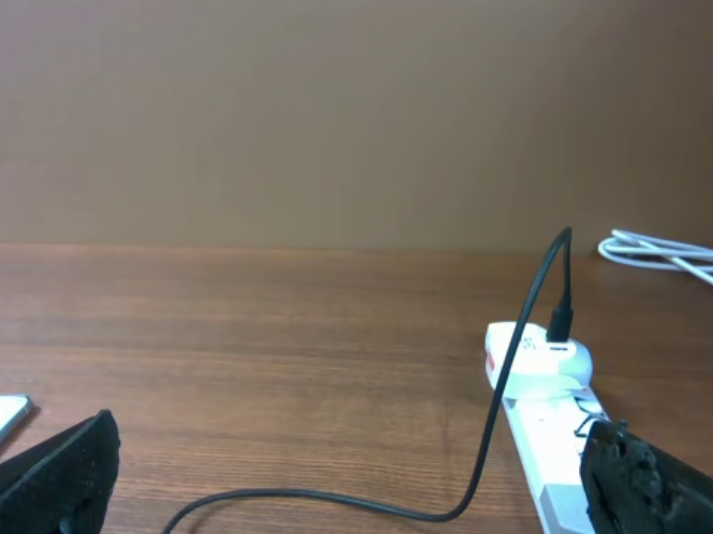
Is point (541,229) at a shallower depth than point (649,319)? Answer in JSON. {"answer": false}
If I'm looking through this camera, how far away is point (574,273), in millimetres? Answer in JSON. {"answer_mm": 585}
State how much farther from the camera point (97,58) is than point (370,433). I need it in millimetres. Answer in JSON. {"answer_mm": 201}
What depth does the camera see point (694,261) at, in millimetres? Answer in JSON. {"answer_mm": 601}
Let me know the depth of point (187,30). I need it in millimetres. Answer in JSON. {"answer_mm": 533}
